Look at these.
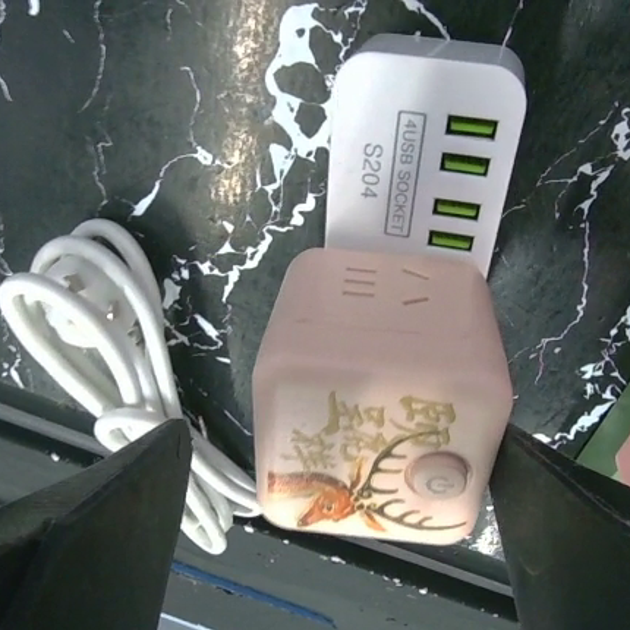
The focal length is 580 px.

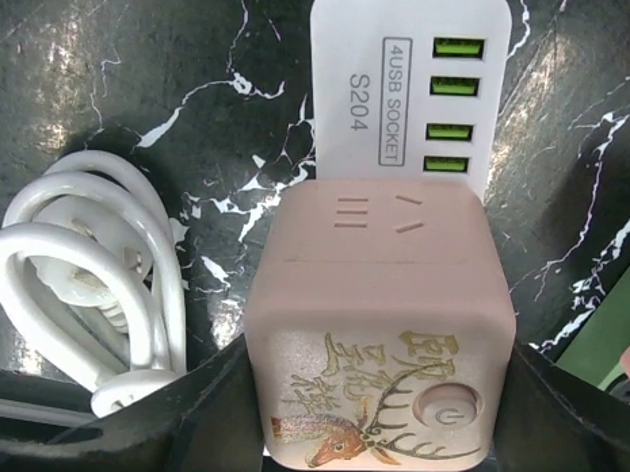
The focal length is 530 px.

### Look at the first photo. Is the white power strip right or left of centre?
right

